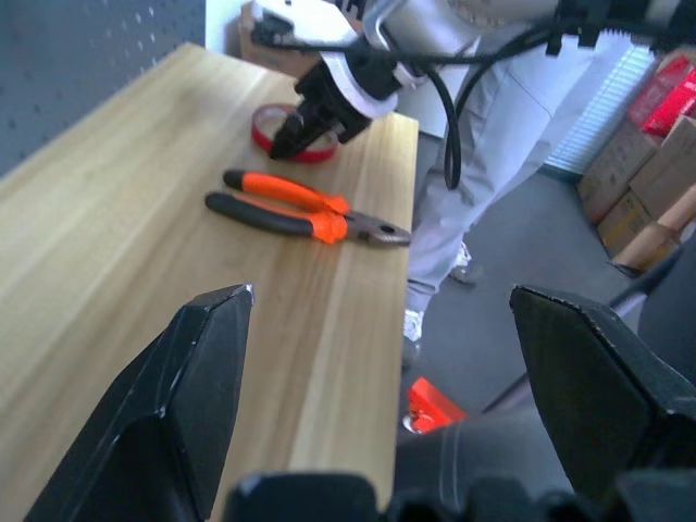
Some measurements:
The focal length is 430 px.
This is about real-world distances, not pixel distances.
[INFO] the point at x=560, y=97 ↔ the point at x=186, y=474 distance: 95.7 centimetres.
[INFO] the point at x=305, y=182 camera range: 39.8 centimetres.
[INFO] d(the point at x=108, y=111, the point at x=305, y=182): 20.3 centimetres.
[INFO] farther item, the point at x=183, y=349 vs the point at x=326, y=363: The point at x=326, y=363.
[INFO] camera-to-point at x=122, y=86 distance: 43.8 centimetres.
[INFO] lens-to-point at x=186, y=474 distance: 6.5 centimetres.
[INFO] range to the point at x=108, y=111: 40.7 centimetres.
